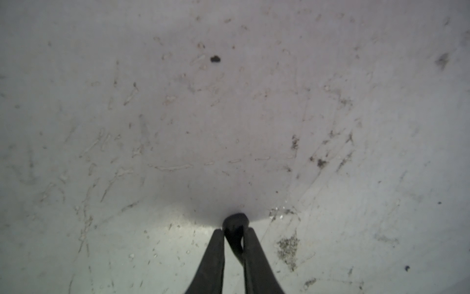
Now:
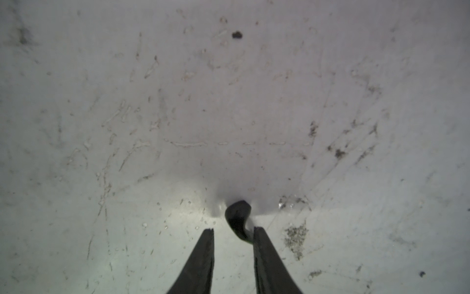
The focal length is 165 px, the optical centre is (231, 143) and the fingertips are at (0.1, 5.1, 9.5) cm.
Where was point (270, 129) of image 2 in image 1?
[254, 146]
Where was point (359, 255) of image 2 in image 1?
[349, 258]
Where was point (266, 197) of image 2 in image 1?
[256, 212]
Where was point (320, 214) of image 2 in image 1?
[309, 223]
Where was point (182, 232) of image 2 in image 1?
[172, 258]
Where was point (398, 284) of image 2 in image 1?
[387, 281]
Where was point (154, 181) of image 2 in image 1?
[139, 208]
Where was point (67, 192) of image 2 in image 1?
[42, 231]
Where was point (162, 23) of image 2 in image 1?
[140, 50]
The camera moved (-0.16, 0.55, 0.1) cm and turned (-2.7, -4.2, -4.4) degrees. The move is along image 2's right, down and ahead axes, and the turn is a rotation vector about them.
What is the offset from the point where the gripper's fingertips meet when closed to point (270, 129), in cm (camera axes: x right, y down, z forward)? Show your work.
Match in image 1: (254, 146)
Lens distortion: small, but non-square pixels can throw off triangulation
Estimated depth: about 9.3 cm
Right of the camera = (x - centre x) * depth / focal length = (270 - 231) * 9.3 / 165 = 2.2 cm
Down from the camera = (y - centre y) * depth / focal length = (129 - 143) * 9.3 / 165 = -0.8 cm
From the fingertips = (right, down, depth) - fingertips = (2.2, -0.8, 9.3) - (0.1, 5.1, 9.5) = (2.1, -5.9, -0.2) cm
If I closed now, would that point be between the fingertips? no
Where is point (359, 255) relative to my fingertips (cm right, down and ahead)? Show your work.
Match in image 1: (349, 258)
Lens distortion: small
Corrected for the turn = (349, 258) rotated by (2.7, 4.2, 4.4) degrees = (355, 262)
Parallax in y = 262 - 255 = 7 px, too small to triangulate
Estimated depth: about 11.6 cm
Right of the camera: about 9.0 cm
Down from the camera: about 7.4 cm
From the fingertips = (right, down, depth) - fingertips = (9.0, 7.4, 11.6) - (0.1, 5.1, 9.5) = (8.9, 2.3, 2.1) cm
If I closed now, would that point be between the fingertips? no
